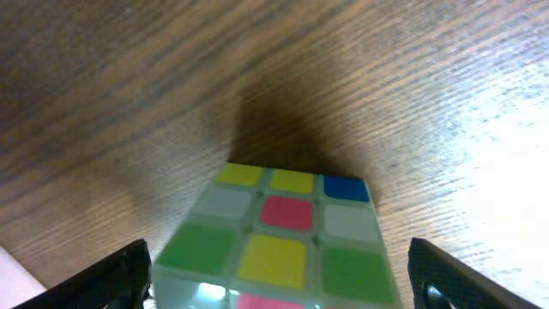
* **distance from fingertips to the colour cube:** 26 mm
